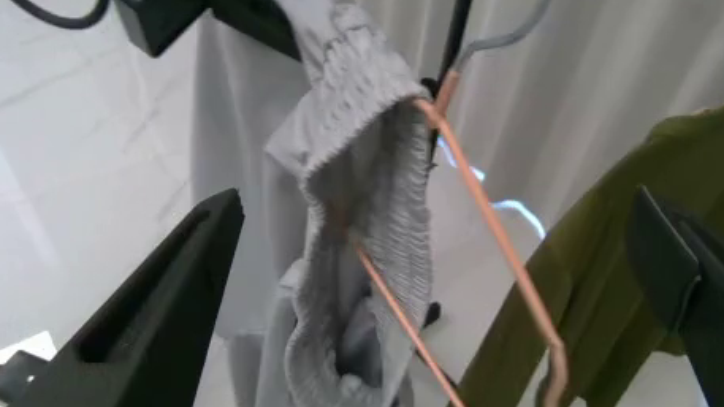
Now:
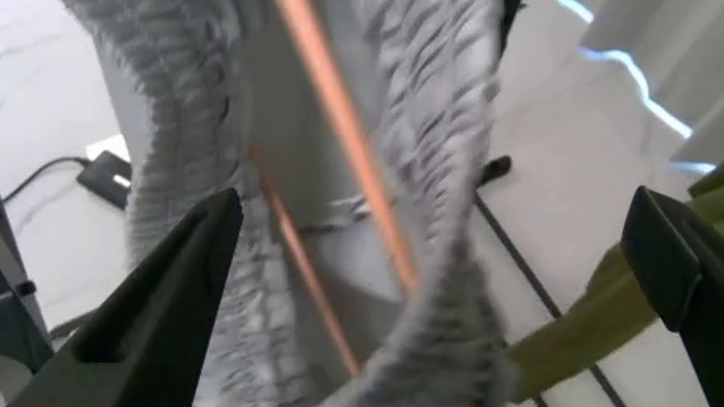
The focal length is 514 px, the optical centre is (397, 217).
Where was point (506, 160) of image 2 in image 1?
[436, 306]
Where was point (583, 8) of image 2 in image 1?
[475, 169]
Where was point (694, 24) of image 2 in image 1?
[567, 171]
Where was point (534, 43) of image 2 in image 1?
[439, 201]
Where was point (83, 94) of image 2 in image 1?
out of view
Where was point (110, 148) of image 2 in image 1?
[28, 346]
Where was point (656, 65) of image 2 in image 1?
[545, 208]
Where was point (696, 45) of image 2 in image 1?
[572, 187]
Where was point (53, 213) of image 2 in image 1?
out of view
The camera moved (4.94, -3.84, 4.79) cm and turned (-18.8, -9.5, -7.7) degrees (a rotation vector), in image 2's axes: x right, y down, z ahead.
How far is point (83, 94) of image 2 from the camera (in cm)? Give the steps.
Same point in image 1: out of view, so can't triangulate
Depth ≈ 126.3 cm
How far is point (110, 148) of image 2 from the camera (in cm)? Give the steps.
Same point in image 1: (28, 346)
Lens distortion: too large to triangulate
Depth ≈ 121.3 cm
